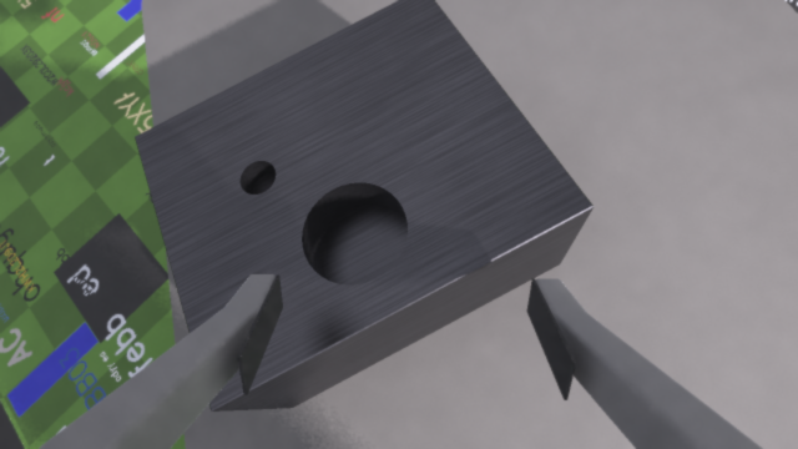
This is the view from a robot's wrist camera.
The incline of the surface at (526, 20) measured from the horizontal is 0 degrees.
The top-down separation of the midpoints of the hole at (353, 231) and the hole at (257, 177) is 49 millimetres.
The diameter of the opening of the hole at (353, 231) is 41 millimetres.
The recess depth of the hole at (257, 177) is 11 millimetres.
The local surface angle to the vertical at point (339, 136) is 90 degrees.
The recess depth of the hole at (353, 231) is 21 millimetres.
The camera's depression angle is 67 degrees.
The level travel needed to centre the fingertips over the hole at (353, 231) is 37 millimetres.
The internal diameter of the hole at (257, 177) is 16 millimetres.
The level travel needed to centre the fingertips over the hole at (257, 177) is 85 millimetres.
